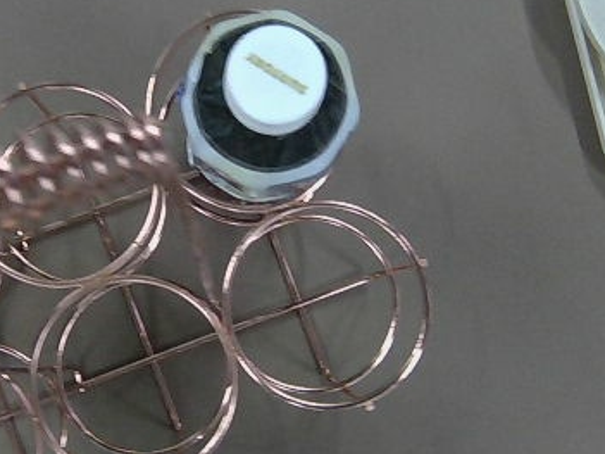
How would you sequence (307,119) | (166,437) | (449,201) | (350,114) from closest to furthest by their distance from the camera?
(307,119)
(350,114)
(166,437)
(449,201)

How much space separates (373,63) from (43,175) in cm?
35.4

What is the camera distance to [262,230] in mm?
430

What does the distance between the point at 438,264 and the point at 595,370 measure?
0.342 ft

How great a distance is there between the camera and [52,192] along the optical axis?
0.135 metres

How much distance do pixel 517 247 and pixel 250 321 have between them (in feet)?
0.511

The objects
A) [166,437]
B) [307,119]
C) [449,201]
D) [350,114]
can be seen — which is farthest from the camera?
[449,201]

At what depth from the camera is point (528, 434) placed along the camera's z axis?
0.459 metres

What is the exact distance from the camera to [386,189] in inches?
18.20

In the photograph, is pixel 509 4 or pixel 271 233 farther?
pixel 509 4

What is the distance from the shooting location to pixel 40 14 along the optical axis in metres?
0.447

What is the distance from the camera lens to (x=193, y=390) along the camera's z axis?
1.444ft

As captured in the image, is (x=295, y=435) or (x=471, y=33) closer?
(x=295, y=435)

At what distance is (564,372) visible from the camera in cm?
46.5

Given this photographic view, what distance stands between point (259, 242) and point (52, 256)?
11.7 centimetres

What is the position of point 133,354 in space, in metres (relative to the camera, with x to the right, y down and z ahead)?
(-0.094, 0.071, 0.438)

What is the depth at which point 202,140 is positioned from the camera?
276mm

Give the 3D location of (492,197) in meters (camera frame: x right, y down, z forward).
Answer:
(0.106, -0.016, 0.469)

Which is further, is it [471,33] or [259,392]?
[471,33]

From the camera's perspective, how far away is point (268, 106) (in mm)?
239

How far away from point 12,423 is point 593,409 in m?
0.322

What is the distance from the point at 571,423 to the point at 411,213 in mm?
146

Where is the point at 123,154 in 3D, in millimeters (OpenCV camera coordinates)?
(-31, -13, 136)
